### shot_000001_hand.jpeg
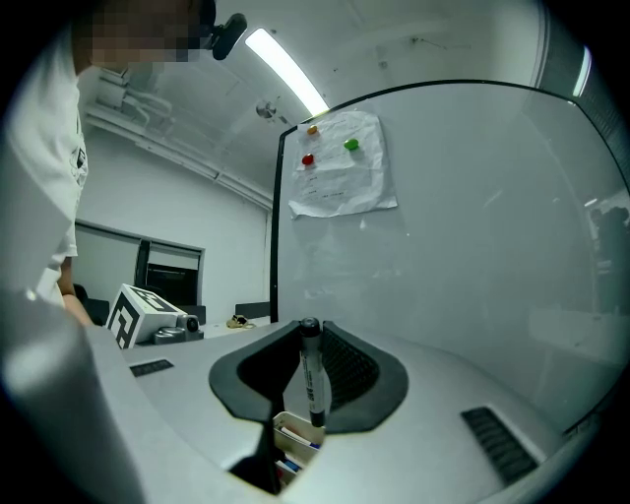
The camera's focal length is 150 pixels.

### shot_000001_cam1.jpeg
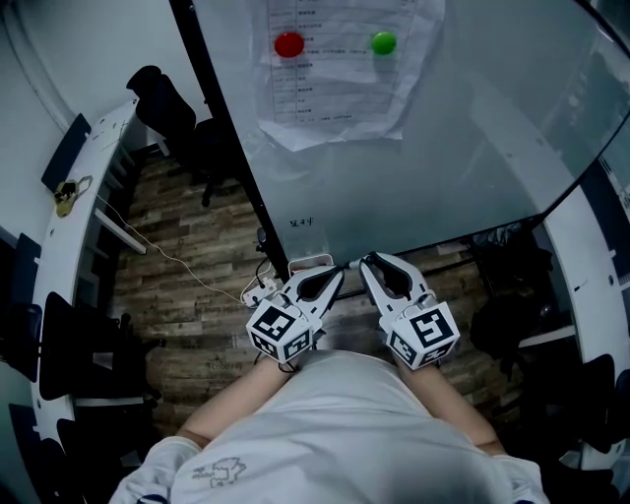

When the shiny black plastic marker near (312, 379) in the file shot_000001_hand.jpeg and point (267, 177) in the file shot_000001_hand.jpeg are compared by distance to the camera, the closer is the shiny black plastic marker near (312, 379) in the file shot_000001_hand.jpeg.
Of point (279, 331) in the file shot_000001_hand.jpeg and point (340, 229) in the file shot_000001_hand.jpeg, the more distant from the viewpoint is point (340, 229) in the file shot_000001_hand.jpeg.
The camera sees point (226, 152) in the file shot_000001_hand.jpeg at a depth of 214 centimeters.
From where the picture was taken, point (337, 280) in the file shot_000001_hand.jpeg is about 23 centimeters away.
